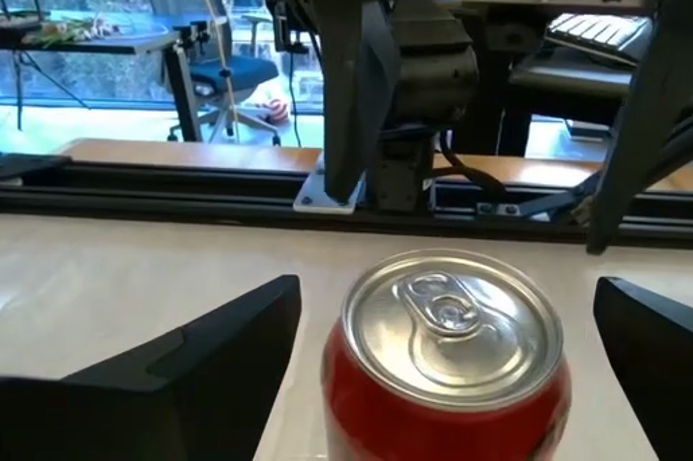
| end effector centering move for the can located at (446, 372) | 0.0 in right, then 0.2 in down |
